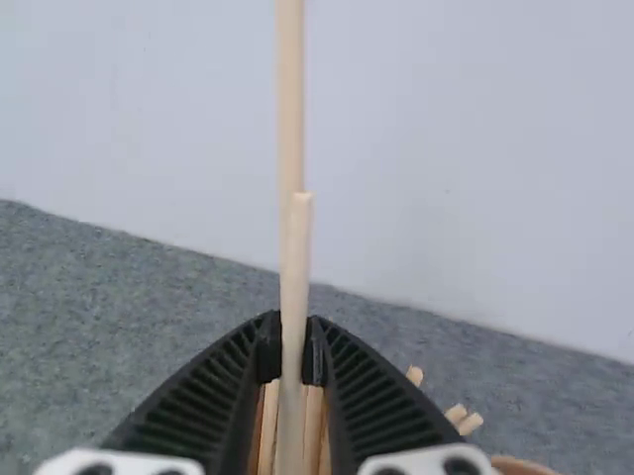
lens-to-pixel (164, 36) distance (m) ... 0.327
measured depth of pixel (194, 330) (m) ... 0.369
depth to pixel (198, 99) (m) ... 0.349
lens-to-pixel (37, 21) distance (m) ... 0.337
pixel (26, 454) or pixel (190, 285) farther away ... pixel (190, 285)
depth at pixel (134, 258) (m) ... 0.414
